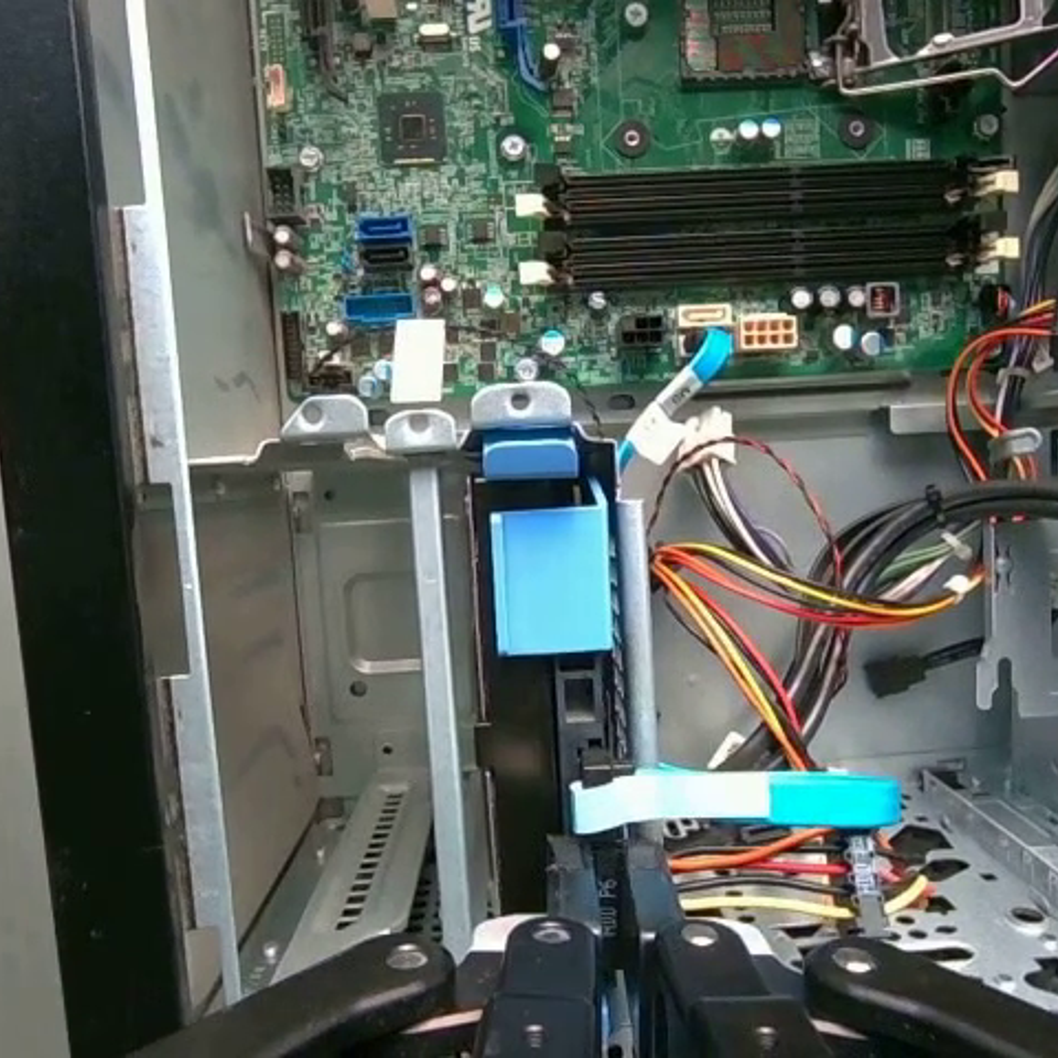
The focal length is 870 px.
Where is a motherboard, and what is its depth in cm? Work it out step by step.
Pixel: (571, 186)
Edge pixels: (267, 201), (1001, 201)
Size in the image = 1001 - 267 = 734 px
Actual size ≈ 23.8 cm
Depth = focal length · actual size / size in the image = 870 · 23.8 / 734 = 28.2 cm
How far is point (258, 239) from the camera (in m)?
0.273
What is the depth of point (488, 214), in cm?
28.5
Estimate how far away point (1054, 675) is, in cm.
26.2
